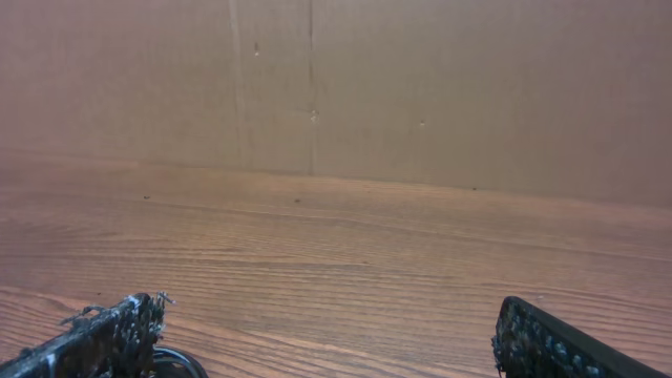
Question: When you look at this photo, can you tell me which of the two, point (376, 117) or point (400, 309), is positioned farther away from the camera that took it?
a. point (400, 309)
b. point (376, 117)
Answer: b

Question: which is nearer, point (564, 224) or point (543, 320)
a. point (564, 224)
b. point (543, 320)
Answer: b

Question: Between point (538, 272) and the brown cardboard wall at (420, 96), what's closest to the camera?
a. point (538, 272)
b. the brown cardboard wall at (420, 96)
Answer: a

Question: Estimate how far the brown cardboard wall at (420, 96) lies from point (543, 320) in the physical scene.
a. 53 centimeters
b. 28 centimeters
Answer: a

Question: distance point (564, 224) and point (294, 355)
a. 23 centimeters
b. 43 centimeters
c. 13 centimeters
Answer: b

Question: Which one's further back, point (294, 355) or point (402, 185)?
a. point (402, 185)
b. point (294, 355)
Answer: a

